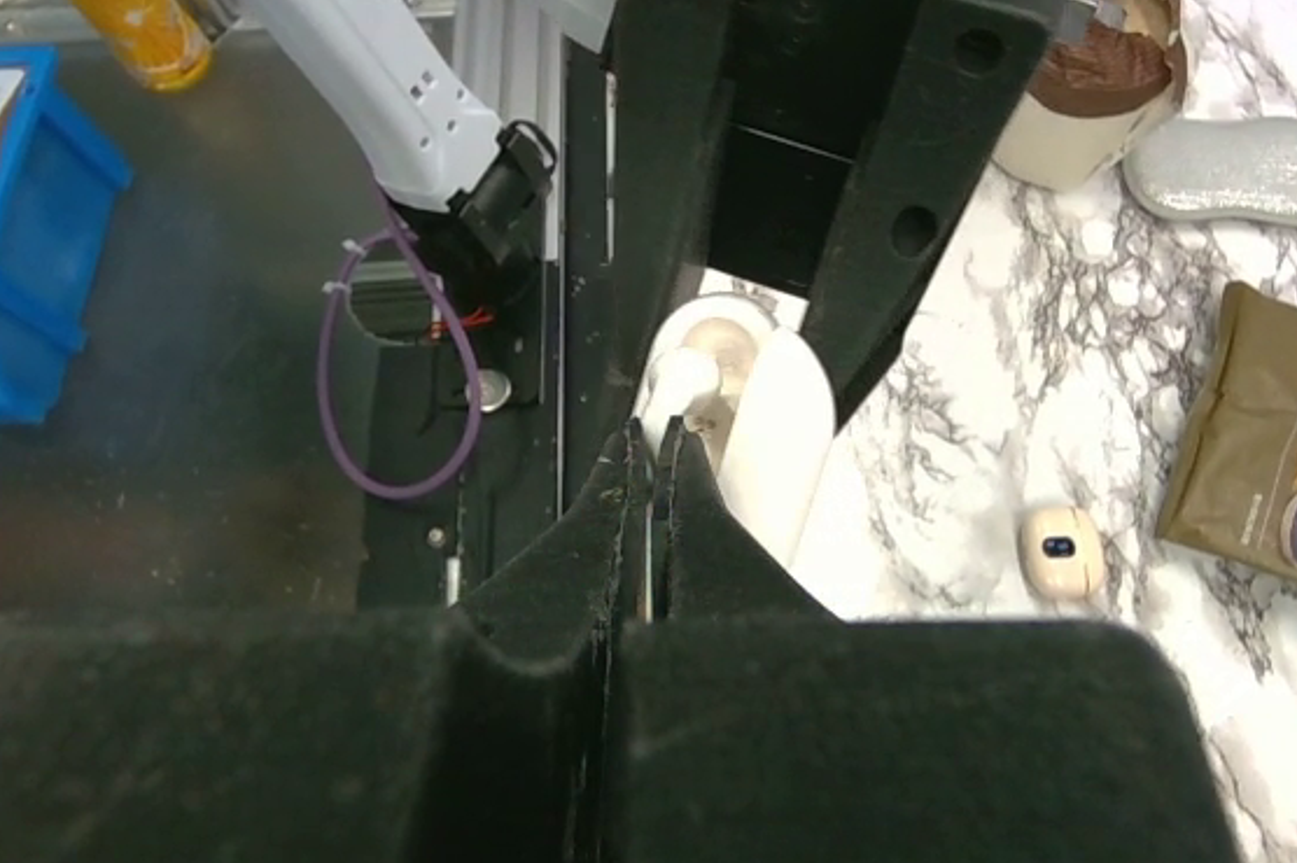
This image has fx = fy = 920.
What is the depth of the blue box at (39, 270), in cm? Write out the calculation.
Physical size ≈ 25.1 cm
Edges: (39, 47), (39, 421)
Size in the image = 421 - 47 = 374 px
Distance = focal length × physical size / size in the image = 920 × 25.1 / 374 = 61.7 cm
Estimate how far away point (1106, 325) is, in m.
0.626
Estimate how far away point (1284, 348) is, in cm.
57.6
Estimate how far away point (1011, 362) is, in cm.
61.7
